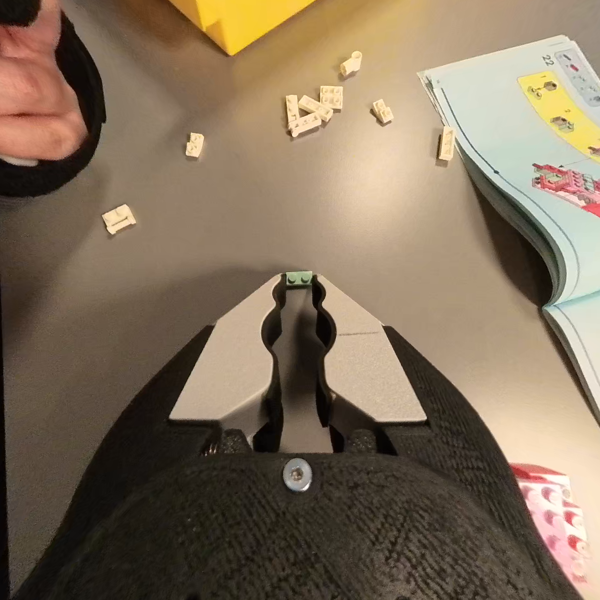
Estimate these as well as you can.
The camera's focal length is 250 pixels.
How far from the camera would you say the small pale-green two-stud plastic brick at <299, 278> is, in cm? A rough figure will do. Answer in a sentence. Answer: Relative to the camera, the small pale-green two-stud plastic brick at <299, 278> sits at a depth of 15 centimetres.
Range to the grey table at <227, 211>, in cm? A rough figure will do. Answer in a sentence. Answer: In camera coordinates, the grey table at <227, 211> has a depth of 16 centimetres.
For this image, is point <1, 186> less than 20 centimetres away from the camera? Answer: yes
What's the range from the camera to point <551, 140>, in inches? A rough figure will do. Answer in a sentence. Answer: The range from the camera to point <551, 140> is 7 inches.
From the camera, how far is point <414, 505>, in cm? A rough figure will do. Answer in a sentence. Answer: Relative to the camera, point <414, 505> sits at a depth of 5 centimetres.
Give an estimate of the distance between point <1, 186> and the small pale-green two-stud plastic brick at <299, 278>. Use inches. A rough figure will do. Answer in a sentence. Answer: The distance from point <1, 186> to the small pale-green two-stud plastic brick at <299, 278> is 6 inches.
